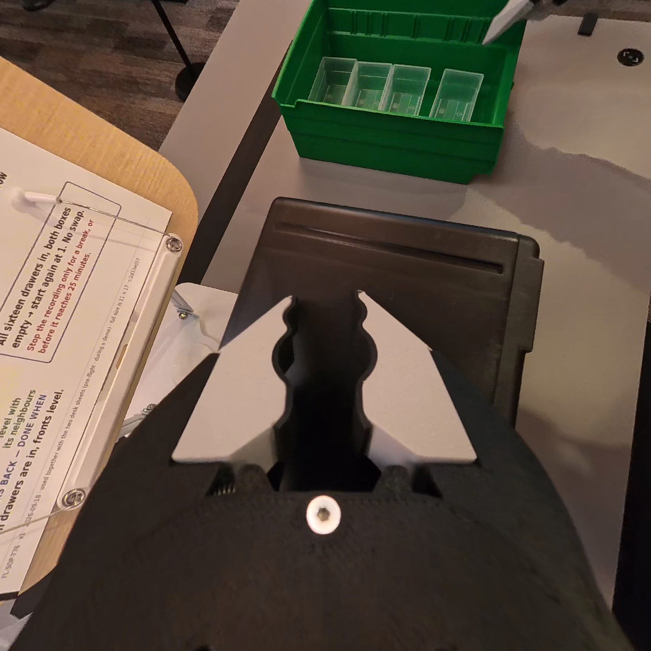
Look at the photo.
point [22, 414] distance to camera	7.1 inches
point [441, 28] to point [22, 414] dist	25.2 inches
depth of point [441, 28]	15.3 inches
